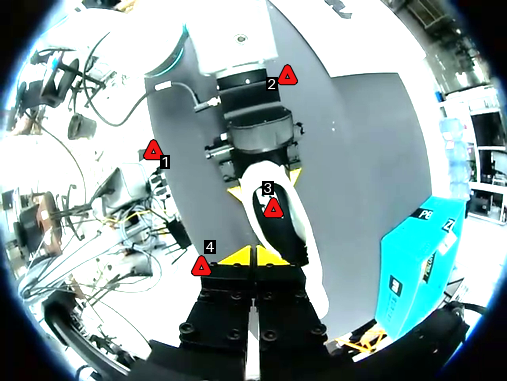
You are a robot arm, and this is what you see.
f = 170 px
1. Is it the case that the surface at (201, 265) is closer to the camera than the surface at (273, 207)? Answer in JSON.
{"estimate": false}
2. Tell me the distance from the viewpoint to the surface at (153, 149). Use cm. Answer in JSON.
{"estimate_cm": 104.3}
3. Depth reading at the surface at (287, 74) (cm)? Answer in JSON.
{"estimate_cm": 28.8}
